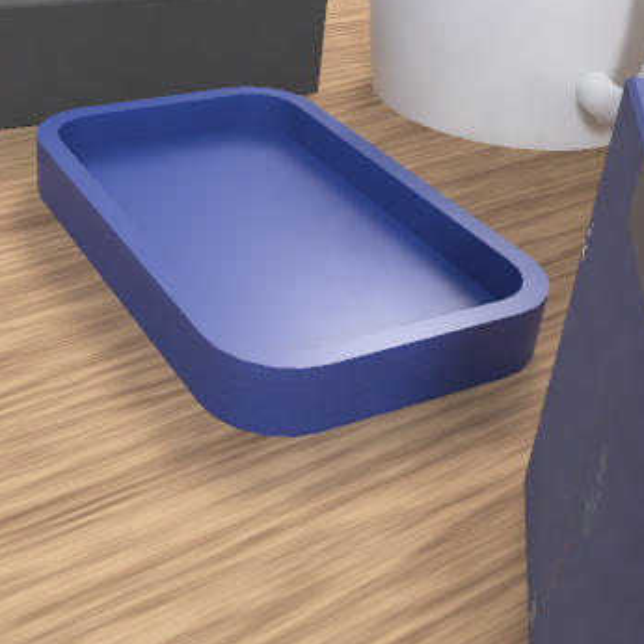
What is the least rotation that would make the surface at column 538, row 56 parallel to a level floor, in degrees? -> 84 degrees
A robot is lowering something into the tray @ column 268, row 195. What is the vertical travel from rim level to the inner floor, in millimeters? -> 10 millimeters
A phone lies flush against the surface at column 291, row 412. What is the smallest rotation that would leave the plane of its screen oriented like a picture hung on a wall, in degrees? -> 0 degrees
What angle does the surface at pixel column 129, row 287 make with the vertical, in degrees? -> 0 degrees
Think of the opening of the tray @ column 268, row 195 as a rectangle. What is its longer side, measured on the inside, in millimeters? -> 111 millimeters
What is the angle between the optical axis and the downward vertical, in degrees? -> 57 degrees
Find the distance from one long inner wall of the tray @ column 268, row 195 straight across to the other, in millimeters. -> 66 millimeters
